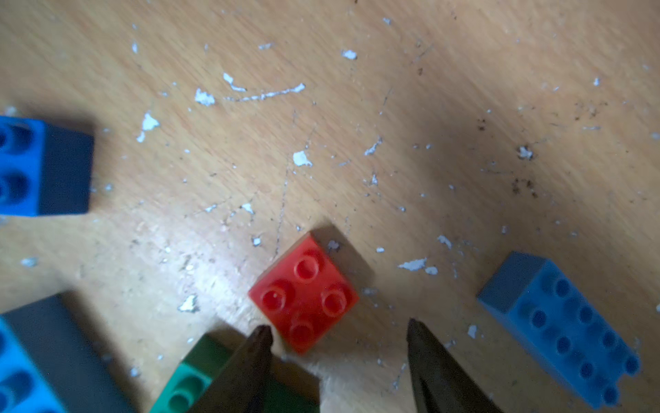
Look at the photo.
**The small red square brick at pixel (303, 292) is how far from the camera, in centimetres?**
9.1 cm

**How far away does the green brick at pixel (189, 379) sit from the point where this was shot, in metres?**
0.086 m

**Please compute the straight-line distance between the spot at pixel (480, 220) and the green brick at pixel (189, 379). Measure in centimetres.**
14.3 cm

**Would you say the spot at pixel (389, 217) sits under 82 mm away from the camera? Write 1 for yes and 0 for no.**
0

